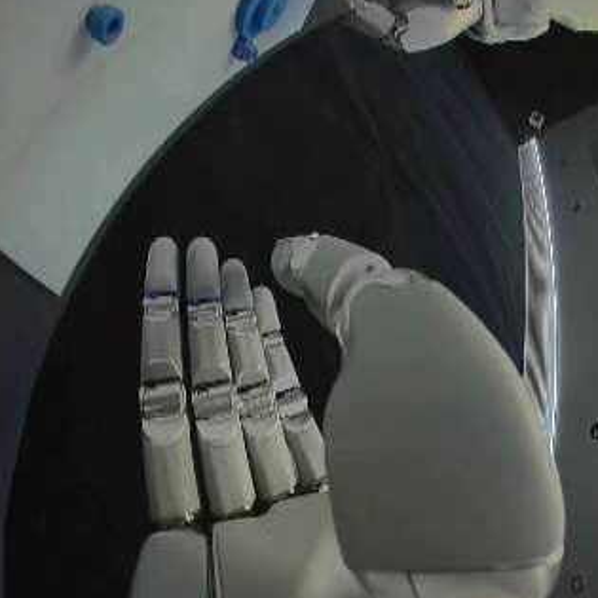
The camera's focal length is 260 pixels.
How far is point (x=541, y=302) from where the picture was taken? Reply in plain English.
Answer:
Point (x=541, y=302) has a depth from the camera of 1.35 m.
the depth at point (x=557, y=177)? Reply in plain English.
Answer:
The estimated depth of point (x=557, y=177) from the camera is 1.43 m.
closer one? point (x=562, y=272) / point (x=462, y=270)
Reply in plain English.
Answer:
From the camera's viewpoint, the closer of point (x=562, y=272) and point (x=462, y=270) is point (x=462, y=270).
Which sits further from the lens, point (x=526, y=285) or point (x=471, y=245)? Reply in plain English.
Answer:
Seen from the camera, of point (x=471, y=245) and point (x=526, y=285) the further one is point (x=526, y=285).
